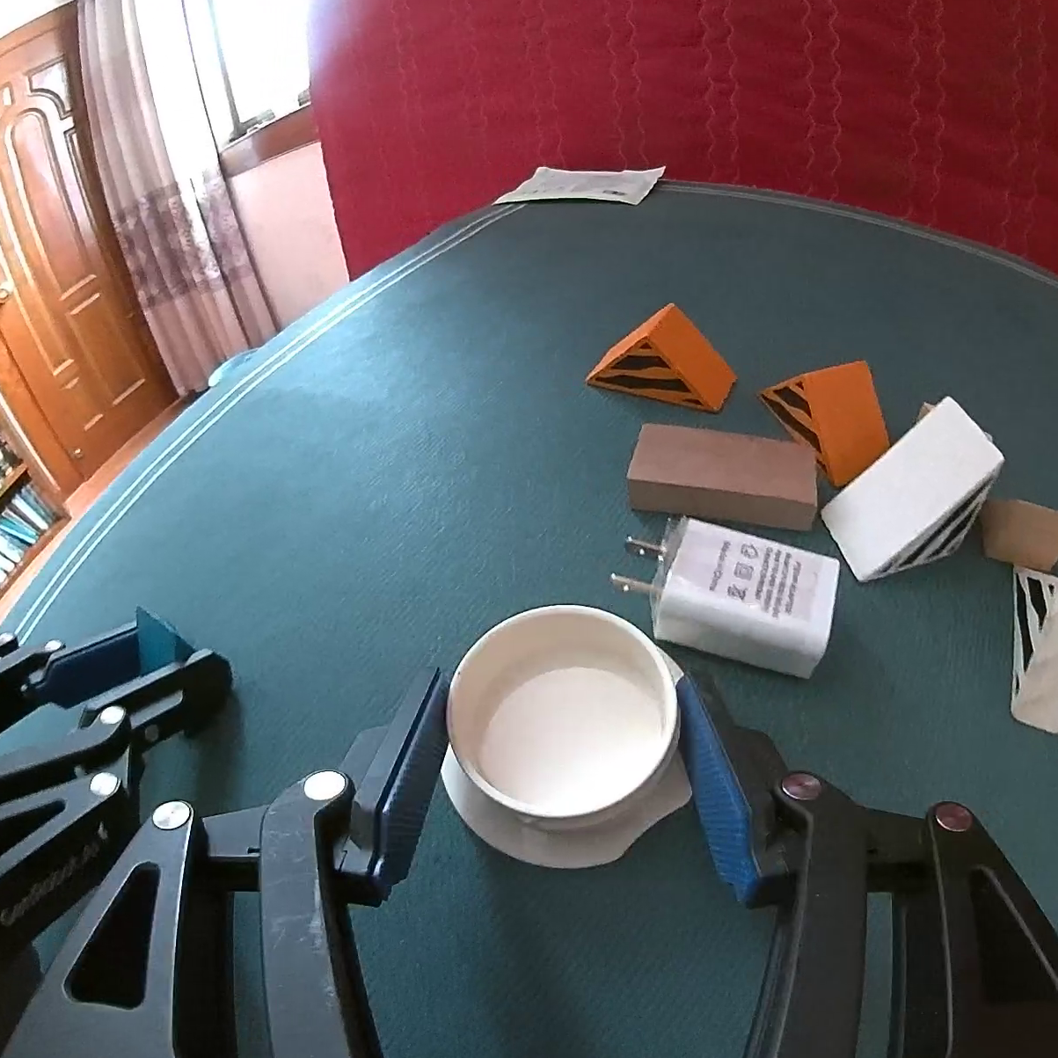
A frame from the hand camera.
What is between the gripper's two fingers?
It is a round, shallow white cup or bowl.
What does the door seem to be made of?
The door seems to be made of wood.
Say how far the white round cup seen at column 562, row 718 is from the white charger plug seen at column 745, row 597. Answer in centimetres. No need to be exact. Return JSON.
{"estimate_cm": 5}
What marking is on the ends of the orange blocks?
The ends of the orange blocks have black, tiger-like stripes.
Give me the width of the white charger plug seen at column 745, row 597, please. Answer in centimetres. No need to be exact. Return JSON.
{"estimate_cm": 3}
